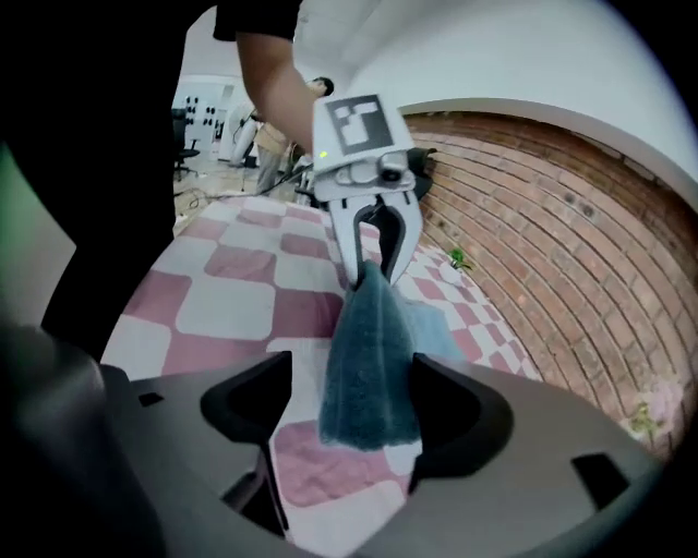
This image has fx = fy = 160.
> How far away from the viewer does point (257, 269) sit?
7.5 inches
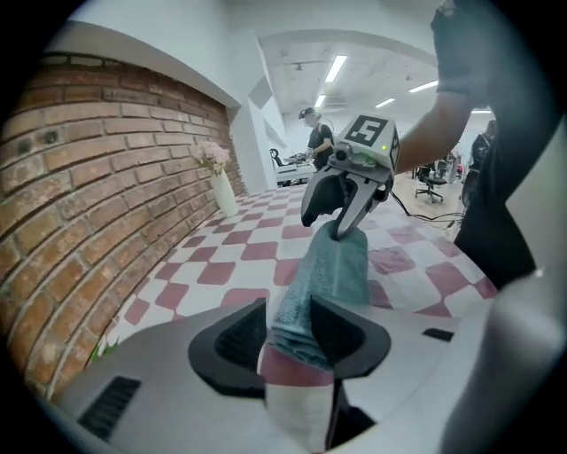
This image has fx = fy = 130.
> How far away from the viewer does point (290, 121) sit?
179.3 inches
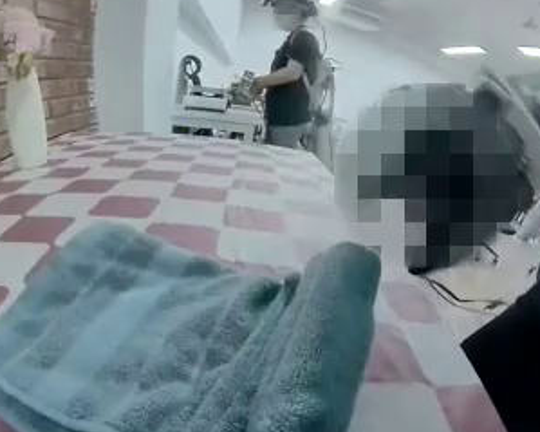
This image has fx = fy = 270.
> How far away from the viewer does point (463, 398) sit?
6.1 inches
